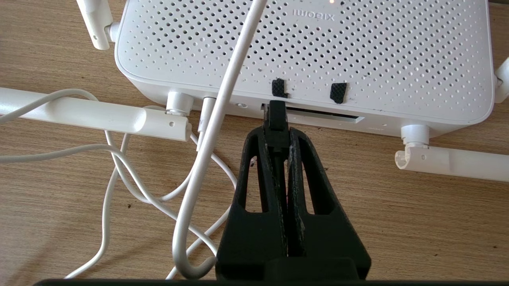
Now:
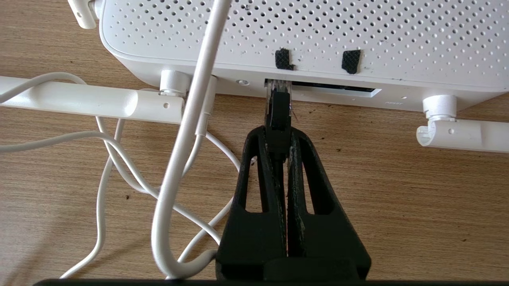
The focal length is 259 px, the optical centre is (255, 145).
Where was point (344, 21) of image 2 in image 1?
[333, 57]
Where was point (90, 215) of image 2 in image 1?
[92, 222]
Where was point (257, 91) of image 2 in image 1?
[254, 113]
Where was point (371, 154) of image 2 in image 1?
[355, 173]
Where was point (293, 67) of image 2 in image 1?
[287, 95]
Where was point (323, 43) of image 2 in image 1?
[314, 76]
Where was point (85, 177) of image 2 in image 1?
[89, 185]
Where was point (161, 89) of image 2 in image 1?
[167, 109]
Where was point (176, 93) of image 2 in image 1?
[181, 113]
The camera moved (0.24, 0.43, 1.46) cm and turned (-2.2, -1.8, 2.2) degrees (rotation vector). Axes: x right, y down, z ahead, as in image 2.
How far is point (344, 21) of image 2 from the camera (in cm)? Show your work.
Match in image 1: (333, 57)
Lens distortion: small
Corrected for the turn = (333, 57) rotated by (2.2, 1.8, -2.2) degrees = (339, 42)
Parallax in y = 42 − 21 = 21 px
Pixels from centre = 42 − 145 = -103 px
Depth = (focal length × move down − pixels from centre × move ahead) ÷ parallax = (259 × 0.43 − (-103) × 1.46) ÷ 21 = (111.37 − (-150.38)) ÷ 21 = 261.75 ÷ 21 = 12.5 cm
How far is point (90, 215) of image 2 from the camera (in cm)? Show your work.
Match in image 1: (92, 222)
Lens distortion: small
Corrected for the turn = (92, 222) rotated by (2.2, 1.8, -2.2) degrees = (108, 216)
Parallax in x = 108 − 90 = 18 px
Pixels from centre = 108 − 255 = -147 px
Depth = (focal length × move right − pixels from centre × move ahead) ÷ parallax = (259 × 0.24 − (-147) × 1.46) ÷ 18 = (62.16 − (-214.62)) ÷ 18 = 276.78 ÷ 18 = 15.4 cm
